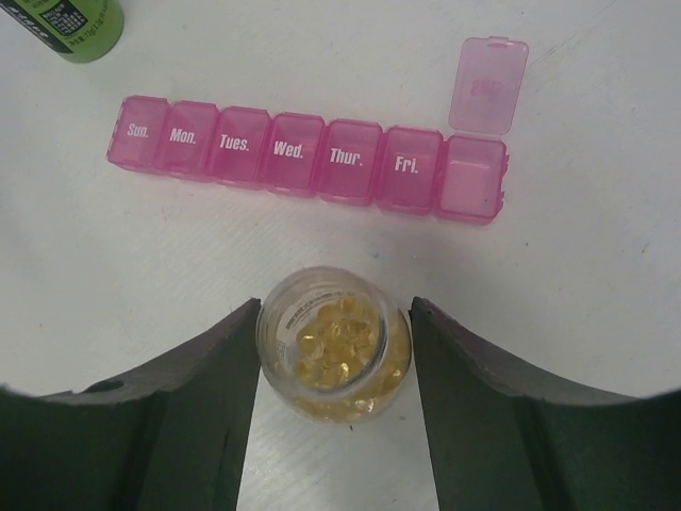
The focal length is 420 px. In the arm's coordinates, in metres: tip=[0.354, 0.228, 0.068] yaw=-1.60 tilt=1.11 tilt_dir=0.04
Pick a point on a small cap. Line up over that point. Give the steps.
Small cap: pixel (493, 63)
Going straight down, the gripper lands at: (337, 309)
Error right in the image ~ 0.066 m
Error up in the image ~ 0.106 m
Image right, in the arm's axes = (cos(yaw), sin(yaw)) = (cos(-1.60), sin(-1.60)) = (-0.029, -1.000)
Image up, in the arm's axes = (-sin(yaw), cos(yaw)) = (1.000, -0.029)
Move = error right * image right + error up * image up = 0.066 * (-0.029, -1.000) + 0.106 * (1.000, -0.029) = (0.104, -0.069) m
Target = tip + move = (0.354, 0.228) + (0.104, -0.069) = (0.458, 0.159) m
Distance to move = sqrt(0.104**2 + (-0.069)**2) = 0.125 m
Lined up before moving (within 0.02 m)? 0.125 >= 0.02, so no
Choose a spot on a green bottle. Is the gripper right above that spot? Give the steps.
Green bottle: pixel (81, 29)
Going straight down, the gripper lands at: (337, 309)
Error right in the image ~ -0.154 m
Error up in the image ~ 0.168 m
Image right, in the arm's axes = (cos(yaw), sin(yaw)) = (cos(-1.60), sin(-1.60)) = (-0.029, -1.000)
Image up, in the arm's axes = (-sin(yaw), cos(yaw)) = (1.000, -0.029)
Move = error right * image right + error up * image up = -0.154 * (-0.029, -1.000) + 0.168 * (1.000, -0.029) = (0.172, 0.149) m
Target = tip + move = (0.354, 0.228) + (0.172, 0.149) = (0.526, 0.377) m
Distance to move = sqrt(0.172**2 + 0.149**2) = 0.228 m
Lined up (within 0.02 m)? 0.228 >= 0.02, so no
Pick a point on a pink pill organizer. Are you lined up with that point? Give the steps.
Pink pill organizer: pixel (410, 170)
Going straight down, the gripper lands at: (337, 309)
Error right in the image ~ 0.029 m
Error up in the image ~ 0.066 m
Image right, in the arm's axes = (cos(yaw), sin(yaw)) = (cos(-1.60), sin(-1.60)) = (-0.029, -1.000)
Image up, in the arm's axes = (-sin(yaw), cos(yaw)) = (1.000, -0.029)
Move = error right * image right + error up * image up = 0.029 * (-0.029, -1.000) + 0.066 * (1.000, -0.029) = (0.065, -0.031) m
Target = tip + move = (0.354, 0.228) + (0.065, -0.031) = (0.419, 0.197) m
Distance to move = sqrt(0.065**2 + (-0.031)**2) = 0.072 m
Lined up (within 0.02 m)? 0.072 >= 0.02, so no
